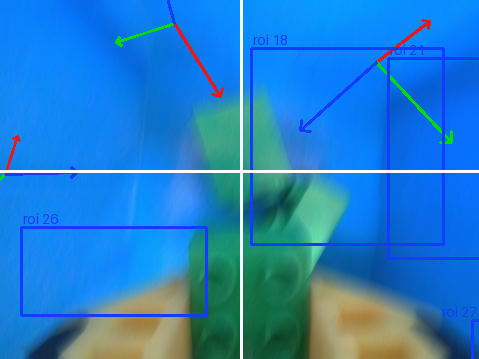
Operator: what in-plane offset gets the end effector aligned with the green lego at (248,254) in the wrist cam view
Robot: Right: 0.0cm / up: 2.2cm
